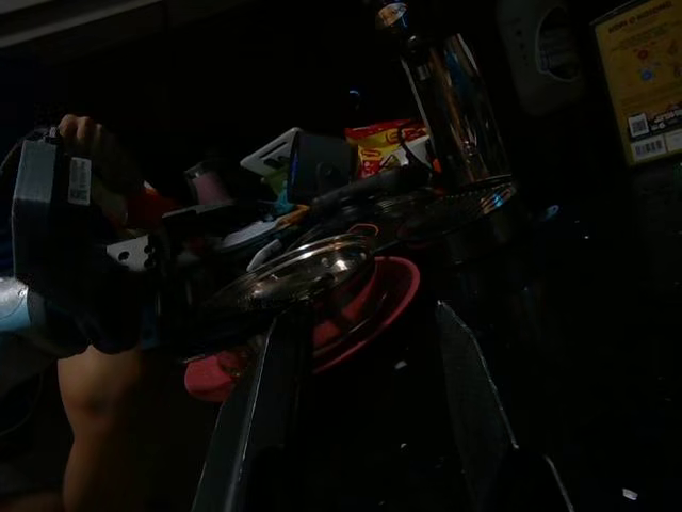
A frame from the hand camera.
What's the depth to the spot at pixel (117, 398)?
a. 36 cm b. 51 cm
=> b
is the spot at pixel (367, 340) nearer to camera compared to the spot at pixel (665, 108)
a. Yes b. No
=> a
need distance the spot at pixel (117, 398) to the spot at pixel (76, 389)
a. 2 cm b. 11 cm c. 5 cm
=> c
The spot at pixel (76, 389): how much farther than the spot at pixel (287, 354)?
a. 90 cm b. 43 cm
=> b
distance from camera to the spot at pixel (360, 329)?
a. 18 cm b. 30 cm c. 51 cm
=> b
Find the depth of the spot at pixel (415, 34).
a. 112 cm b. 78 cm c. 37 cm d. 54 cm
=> c
